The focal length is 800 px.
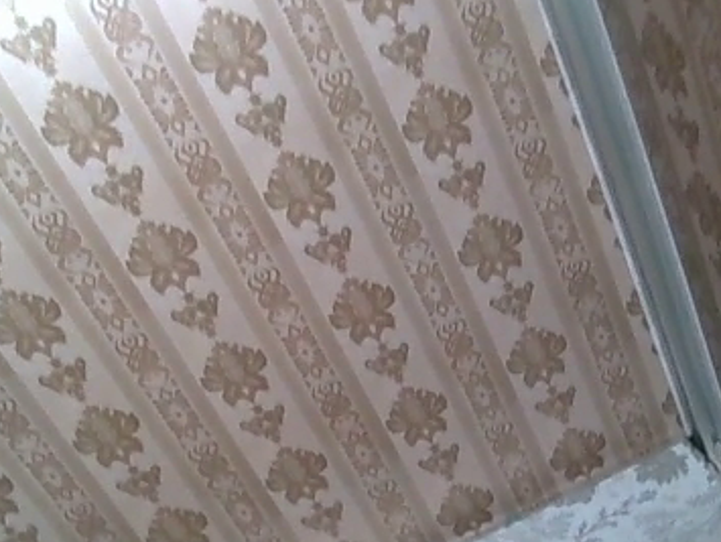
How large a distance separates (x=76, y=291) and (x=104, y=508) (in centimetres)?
23.6

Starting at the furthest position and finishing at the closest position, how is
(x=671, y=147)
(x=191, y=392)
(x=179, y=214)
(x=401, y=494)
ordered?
1. (x=401, y=494)
2. (x=191, y=392)
3. (x=179, y=214)
4. (x=671, y=147)

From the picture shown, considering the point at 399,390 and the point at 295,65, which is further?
the point at 399,390

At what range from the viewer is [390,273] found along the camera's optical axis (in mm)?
778

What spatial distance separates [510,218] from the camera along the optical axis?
776mm

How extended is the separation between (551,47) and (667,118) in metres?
0.136

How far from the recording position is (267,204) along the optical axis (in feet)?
2.437

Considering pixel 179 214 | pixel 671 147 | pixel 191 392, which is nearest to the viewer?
pixel 671 147

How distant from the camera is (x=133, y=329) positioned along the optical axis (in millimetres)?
764

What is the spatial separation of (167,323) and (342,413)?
0.646 ft

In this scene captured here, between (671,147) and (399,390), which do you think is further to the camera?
(399,390)

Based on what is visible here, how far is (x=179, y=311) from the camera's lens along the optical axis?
764 mm

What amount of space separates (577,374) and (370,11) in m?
0.427

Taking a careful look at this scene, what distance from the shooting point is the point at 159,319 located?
764 mm

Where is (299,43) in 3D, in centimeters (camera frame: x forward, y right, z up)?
(70.4, -5.2, 19.6)

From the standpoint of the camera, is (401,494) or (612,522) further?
(401,494)

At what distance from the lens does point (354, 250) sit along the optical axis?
0.767 metres

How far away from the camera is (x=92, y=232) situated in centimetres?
73.1

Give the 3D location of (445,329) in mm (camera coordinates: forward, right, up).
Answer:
(803, 87, -60)

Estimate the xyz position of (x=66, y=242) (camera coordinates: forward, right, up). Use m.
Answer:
(0.731, -0.263, 0.025)

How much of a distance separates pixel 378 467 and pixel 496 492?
140 mm

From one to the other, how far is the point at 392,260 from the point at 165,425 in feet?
0.919

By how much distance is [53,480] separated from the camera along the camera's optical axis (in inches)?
31.52
